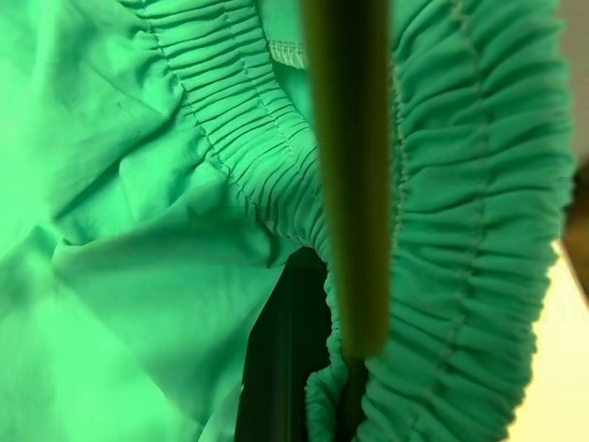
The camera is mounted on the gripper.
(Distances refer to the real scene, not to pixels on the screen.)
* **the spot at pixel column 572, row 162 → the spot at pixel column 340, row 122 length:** 2 in
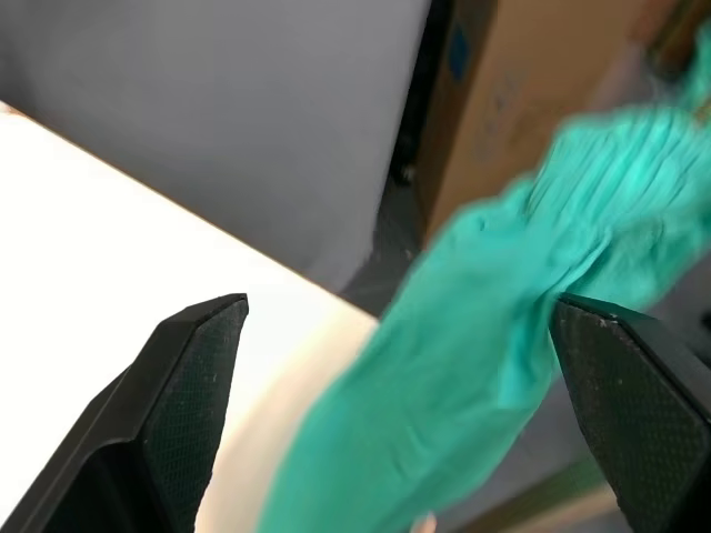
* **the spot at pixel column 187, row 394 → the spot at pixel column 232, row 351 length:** 1 in
